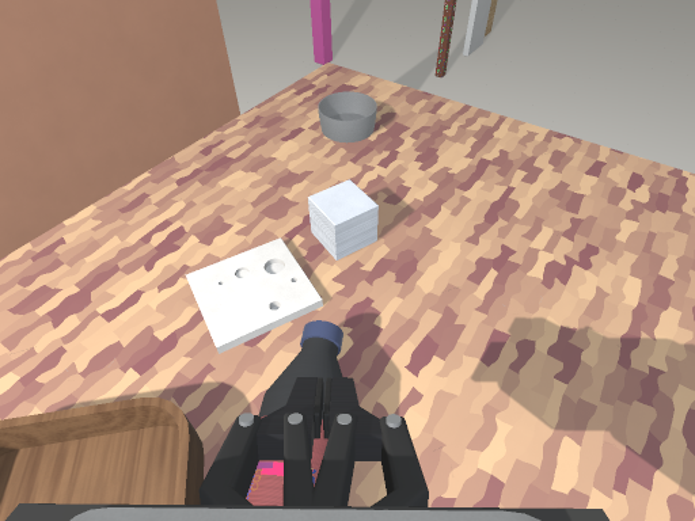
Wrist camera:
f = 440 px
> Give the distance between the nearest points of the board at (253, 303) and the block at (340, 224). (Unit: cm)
3.2 centimetres
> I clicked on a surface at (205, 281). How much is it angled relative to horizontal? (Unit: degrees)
0°
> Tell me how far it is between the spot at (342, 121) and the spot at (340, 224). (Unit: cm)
19.5 centimetres
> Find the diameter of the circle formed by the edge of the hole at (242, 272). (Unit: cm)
1.3 centimetres
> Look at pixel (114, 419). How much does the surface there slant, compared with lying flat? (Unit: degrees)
90°
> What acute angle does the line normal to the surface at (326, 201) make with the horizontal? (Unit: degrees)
89°
